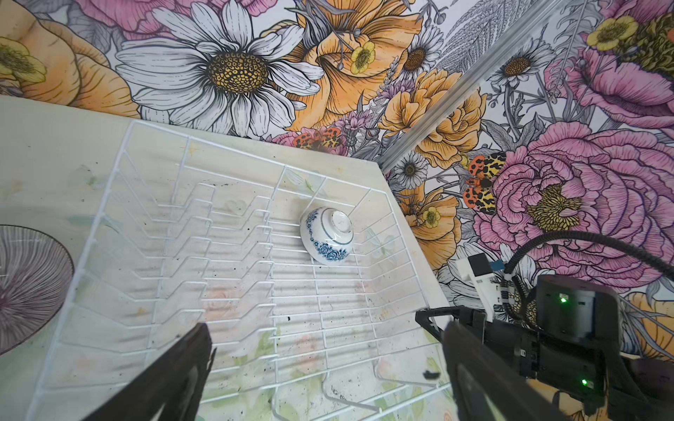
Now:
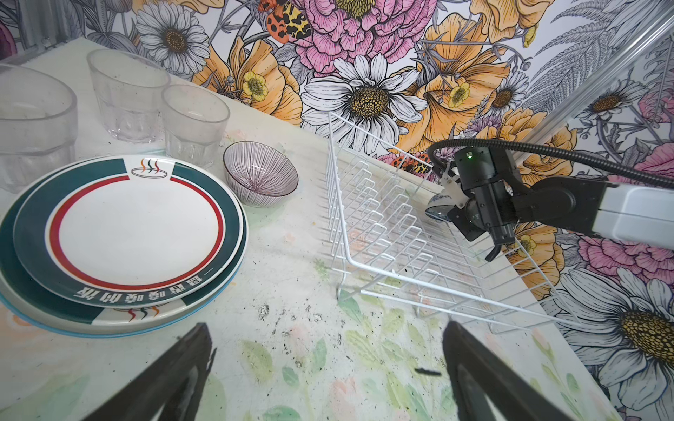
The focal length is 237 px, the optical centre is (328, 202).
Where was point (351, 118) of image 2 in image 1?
[218, 96]
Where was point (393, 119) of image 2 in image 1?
[281, 93]
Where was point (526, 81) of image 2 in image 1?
[440, 38]
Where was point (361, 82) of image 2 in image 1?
[216, 46]
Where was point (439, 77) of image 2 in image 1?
[333, 35]
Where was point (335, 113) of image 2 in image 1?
[190, 92]
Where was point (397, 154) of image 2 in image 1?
[298, 132]
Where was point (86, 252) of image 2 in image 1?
out of view
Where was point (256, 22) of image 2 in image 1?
out of view
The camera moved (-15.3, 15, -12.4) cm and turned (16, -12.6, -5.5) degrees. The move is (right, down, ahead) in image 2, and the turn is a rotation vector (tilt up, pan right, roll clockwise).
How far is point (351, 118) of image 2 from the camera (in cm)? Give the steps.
Match in image 1: (218, 96)
Lens distortion: small
With the camera's turn undone = (218, 96) rotated by (-16, 12.6, 5.5) degrees = (288, 166)
Parallax in x = 288 - 351 = -63 px
Pixels from centre = 288 - 328 = -40 px
Depth = (focal length * move right - pixels from centre * move ahead) / parallax = (237 * (-15.3) - (-40) * (-12.4)) / (-63) = (-3626.1 - 496) / (-63) = -4122.1 / (-63) = 65.4 cm
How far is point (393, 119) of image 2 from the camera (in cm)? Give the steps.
Match in image 1: (281, 93)
Lens distortion: small
With the camera's turn undone = (281, 93) rotated by (-16, 12.6, 5.5) degrees = (342, 166)
Parallax in x = 342 - 393 = -51 px
Pixels from centre = 342 - 328 = 14 px
Depth = (focal length * move right - pixels from centre * move ahead) / parallax = (237 * (-15.3) - 14 * (-12.4)) / (-51) = (-3626.1 - (-173.6)) / (-51) = -3452.5 / (-51) = 67.7 cm
